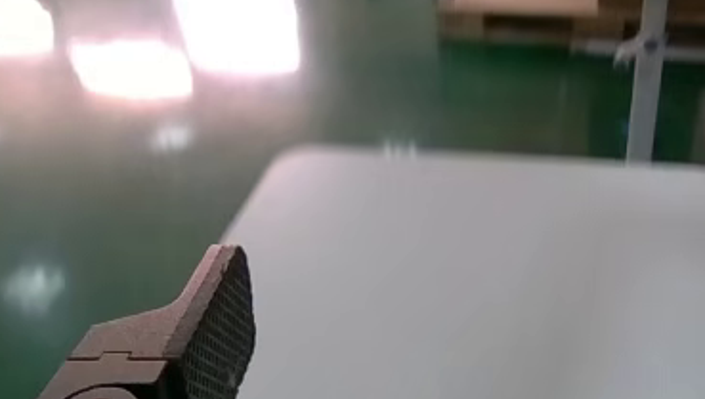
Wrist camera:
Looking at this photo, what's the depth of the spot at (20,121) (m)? ~2.312 m
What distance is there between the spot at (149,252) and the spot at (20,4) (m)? ~1.497 m
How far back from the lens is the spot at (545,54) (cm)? ~263.3 cm
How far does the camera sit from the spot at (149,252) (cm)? ~183.5 cm
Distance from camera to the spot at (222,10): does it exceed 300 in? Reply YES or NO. NO
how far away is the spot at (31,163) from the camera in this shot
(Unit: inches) ~84.2 in
